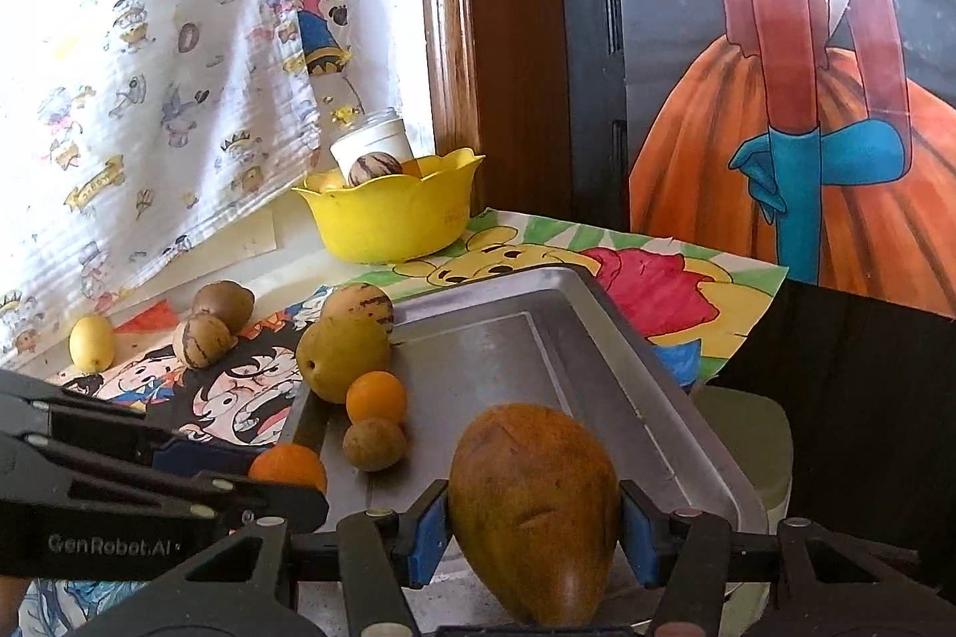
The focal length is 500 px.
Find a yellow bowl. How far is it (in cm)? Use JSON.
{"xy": [389, 219], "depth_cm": 45.6}
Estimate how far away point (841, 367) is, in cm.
67.5
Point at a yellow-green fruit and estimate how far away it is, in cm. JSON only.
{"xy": [341, 349], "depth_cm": 25.9}
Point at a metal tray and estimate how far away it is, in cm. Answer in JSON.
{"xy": [541, 334], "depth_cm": 32.5}
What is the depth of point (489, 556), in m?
0.117
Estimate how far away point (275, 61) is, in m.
0.433
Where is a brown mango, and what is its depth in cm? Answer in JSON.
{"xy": [534, 502], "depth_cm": 11.5}
